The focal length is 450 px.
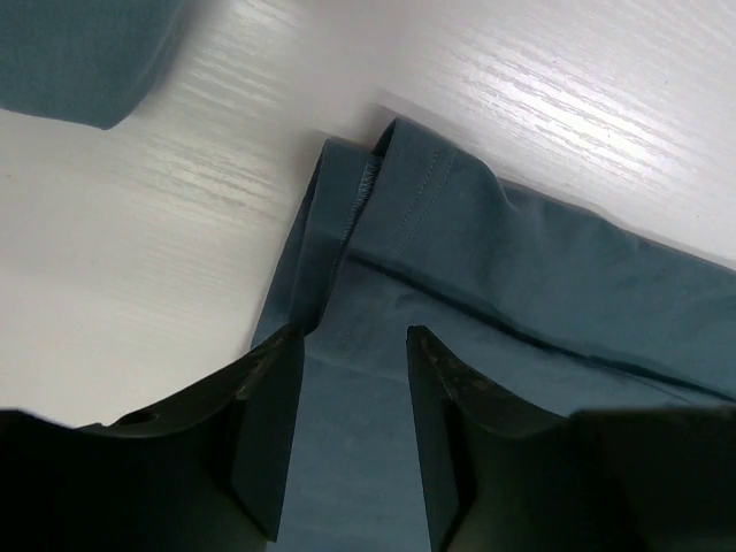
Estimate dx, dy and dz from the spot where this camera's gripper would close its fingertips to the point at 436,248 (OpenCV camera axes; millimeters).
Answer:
(32, -30, 34)

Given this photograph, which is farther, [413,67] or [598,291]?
[598,291]

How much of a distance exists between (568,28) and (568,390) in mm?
162

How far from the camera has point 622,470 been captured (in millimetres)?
30

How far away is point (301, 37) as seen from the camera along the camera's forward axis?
0.478 feet

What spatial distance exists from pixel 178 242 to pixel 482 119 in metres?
0.127

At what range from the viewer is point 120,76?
0.121m

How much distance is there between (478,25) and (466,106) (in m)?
0.025

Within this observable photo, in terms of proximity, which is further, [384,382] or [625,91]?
[384,382]

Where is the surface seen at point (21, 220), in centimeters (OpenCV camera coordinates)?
(-13.5, -2.4, 17.1)

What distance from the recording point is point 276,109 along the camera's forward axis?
157 millimetres

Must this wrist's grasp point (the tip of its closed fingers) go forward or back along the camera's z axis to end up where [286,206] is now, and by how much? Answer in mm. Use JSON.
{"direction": "forward", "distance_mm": 26}

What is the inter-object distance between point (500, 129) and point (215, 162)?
106mm

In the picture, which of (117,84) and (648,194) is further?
(648,194)

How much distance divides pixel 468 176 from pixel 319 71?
2.48 inches

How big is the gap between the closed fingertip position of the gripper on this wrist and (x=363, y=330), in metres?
0.052

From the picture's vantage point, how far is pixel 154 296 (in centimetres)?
19.3

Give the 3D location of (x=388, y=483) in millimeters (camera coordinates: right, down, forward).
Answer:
(10, 116, 259)

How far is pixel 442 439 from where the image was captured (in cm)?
6.8

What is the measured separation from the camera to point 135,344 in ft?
0.675

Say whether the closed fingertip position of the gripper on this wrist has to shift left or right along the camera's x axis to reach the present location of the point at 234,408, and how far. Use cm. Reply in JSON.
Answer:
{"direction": "left", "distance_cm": 1.8}

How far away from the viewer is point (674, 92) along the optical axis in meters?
0.162

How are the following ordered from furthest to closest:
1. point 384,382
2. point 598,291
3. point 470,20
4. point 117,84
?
point 384,382, point 598,291, point 470,20, point 117,84

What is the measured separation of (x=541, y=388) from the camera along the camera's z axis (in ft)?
0.731

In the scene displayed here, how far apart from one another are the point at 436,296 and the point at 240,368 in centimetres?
11.1

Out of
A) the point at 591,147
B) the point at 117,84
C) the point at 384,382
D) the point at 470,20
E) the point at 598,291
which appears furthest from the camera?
the point at 384,382

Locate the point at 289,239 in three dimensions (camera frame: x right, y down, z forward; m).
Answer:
(-0.033, -0.017, 0.181)
